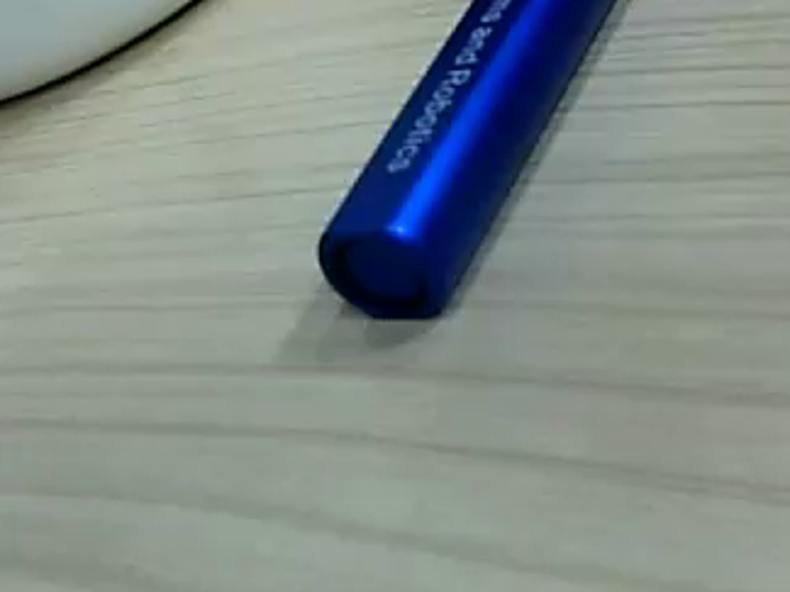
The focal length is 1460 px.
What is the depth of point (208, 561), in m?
0.110
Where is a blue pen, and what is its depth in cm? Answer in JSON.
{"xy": [398, 244], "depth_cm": 11.4}
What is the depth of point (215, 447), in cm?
12.0
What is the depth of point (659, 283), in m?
0.113
